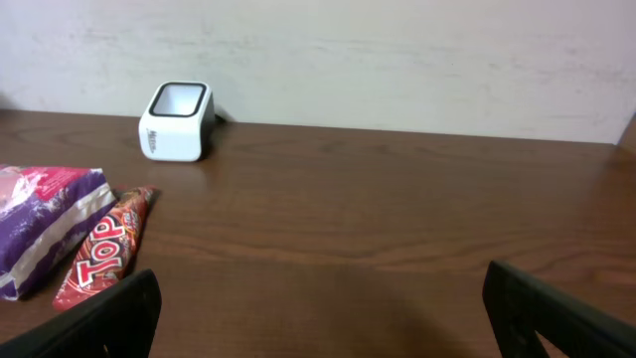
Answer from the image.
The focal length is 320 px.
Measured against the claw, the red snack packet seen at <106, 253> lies left.
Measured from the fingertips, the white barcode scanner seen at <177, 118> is 16.9 inches away.
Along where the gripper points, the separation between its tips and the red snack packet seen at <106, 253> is 6.5 inches.
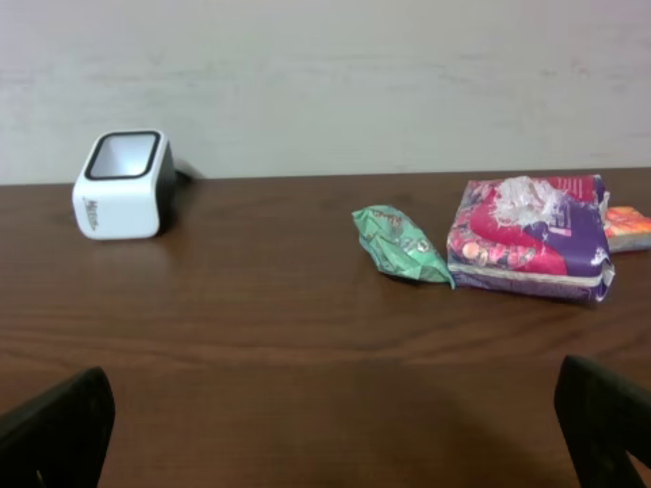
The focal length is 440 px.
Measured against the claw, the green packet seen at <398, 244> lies right.
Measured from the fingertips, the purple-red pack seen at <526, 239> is 12.3 inches away.
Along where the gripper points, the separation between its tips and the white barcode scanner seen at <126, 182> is 14.4 inches.
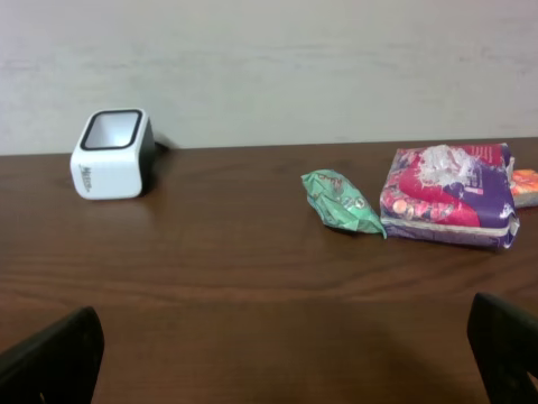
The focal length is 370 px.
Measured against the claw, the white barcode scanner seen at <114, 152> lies left.
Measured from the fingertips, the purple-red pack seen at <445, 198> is 12.3 inches away.
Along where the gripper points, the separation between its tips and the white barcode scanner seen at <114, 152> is 14.4 inches.
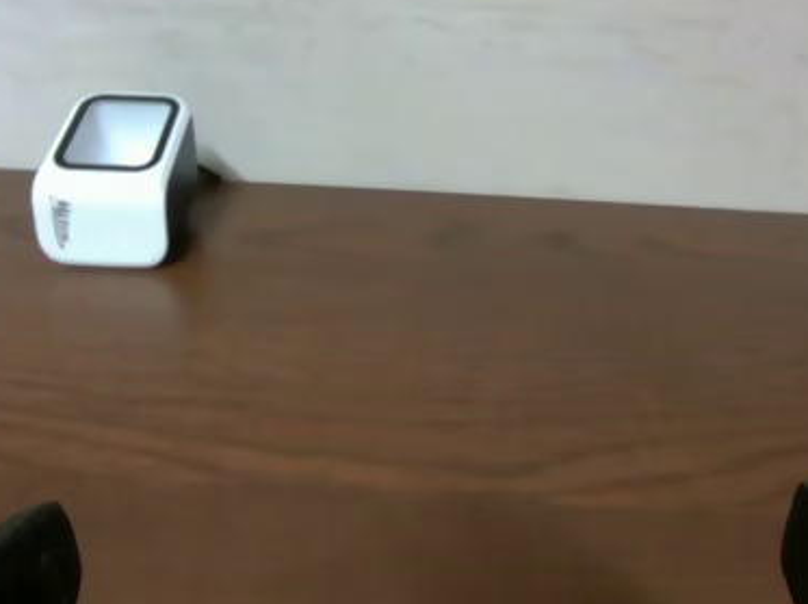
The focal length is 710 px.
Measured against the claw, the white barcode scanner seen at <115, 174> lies left.
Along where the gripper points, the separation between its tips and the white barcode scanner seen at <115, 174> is 14.8 inches.
